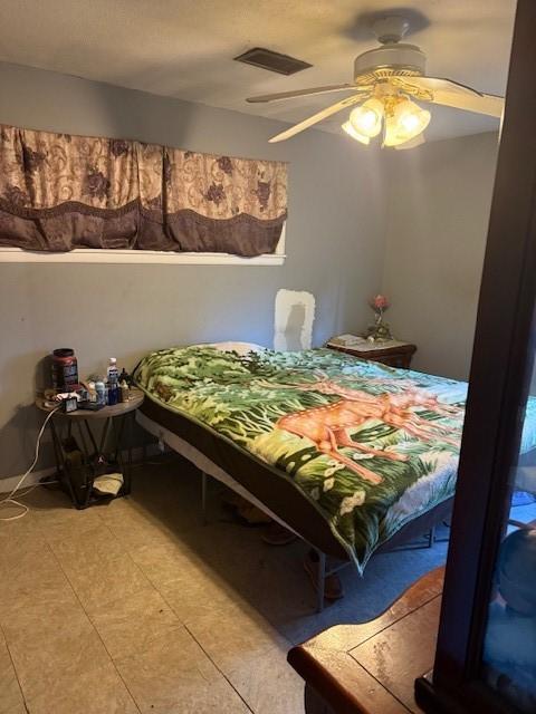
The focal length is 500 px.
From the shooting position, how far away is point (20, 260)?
9.11ft

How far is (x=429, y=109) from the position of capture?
3.10 m

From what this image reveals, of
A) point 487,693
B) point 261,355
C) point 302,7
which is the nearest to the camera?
point 487,693

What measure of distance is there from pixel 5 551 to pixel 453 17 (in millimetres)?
2975

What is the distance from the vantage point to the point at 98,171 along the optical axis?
2922mm

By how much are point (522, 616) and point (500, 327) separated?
37cm

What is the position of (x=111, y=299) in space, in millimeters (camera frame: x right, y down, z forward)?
(-976, -358, 3133)

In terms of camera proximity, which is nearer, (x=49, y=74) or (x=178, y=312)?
(x=49, y=74)

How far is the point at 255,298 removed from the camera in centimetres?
380

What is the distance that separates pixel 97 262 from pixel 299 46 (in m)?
1.64

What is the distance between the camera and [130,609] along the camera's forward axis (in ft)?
6.74

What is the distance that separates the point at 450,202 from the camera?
4062mm

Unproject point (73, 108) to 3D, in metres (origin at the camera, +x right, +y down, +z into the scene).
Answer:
(-1.08, -1.38, 2.79)

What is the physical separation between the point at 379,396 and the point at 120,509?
160cm

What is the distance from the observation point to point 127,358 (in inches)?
129

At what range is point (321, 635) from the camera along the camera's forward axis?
87cm

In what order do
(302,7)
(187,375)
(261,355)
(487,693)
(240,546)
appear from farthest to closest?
1. (261,355)
2. (187,375)
3. (240,546)
4. (302,7)
5. (487,693)

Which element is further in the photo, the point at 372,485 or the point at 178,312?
the point at 178,312

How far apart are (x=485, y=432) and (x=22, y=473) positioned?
9.87 ft

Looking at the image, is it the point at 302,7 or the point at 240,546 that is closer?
the point at 302,7

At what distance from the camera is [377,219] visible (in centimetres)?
445

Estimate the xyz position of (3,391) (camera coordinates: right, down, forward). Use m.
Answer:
(-1.50, 0.19, 2.86)

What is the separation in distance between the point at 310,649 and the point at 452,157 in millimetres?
4012
